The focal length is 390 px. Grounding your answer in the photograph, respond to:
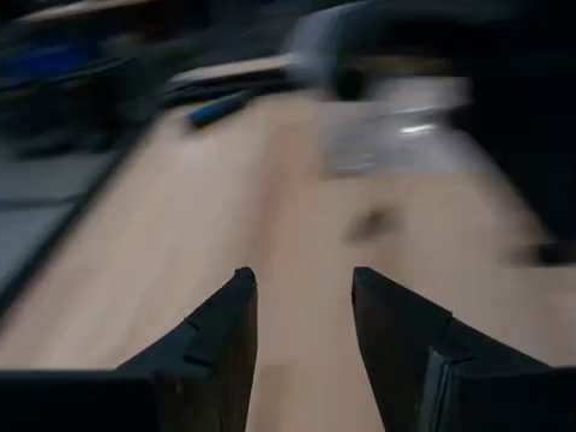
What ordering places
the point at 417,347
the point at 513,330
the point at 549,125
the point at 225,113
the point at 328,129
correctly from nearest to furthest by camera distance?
the point at 417,347, the point at 549,125, the point at 513,330, the point at 328,129, the point at 225,113

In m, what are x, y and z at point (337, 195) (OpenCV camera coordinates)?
(0.057, -0.024, 0.456)

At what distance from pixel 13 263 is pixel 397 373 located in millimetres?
2272

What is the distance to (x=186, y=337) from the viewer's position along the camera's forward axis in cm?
6.6

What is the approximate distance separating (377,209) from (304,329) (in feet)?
0.535

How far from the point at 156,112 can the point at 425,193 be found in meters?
0.509

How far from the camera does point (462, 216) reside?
0.397m

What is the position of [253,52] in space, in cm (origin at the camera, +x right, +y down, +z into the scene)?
(-28.6, -134.4, 318.0)

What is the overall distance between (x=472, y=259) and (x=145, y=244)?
34.7cm

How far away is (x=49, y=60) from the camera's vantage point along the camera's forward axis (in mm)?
2761

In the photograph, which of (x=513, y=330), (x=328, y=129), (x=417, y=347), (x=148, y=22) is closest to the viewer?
(x=417, y=347)

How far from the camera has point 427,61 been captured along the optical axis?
0.480ft

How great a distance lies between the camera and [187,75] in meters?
0.832

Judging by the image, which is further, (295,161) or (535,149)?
(295,161)

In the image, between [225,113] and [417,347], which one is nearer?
[417,347]

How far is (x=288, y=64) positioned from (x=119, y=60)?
189.8 cm

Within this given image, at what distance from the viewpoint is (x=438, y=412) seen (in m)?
0.062

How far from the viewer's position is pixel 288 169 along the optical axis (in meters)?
0.513

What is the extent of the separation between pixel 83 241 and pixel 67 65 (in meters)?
2.910

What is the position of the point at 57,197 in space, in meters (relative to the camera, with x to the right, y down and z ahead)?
(-1.393, -0.112, 2.243)

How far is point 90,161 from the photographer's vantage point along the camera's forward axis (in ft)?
8.225

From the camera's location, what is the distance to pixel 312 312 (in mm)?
342
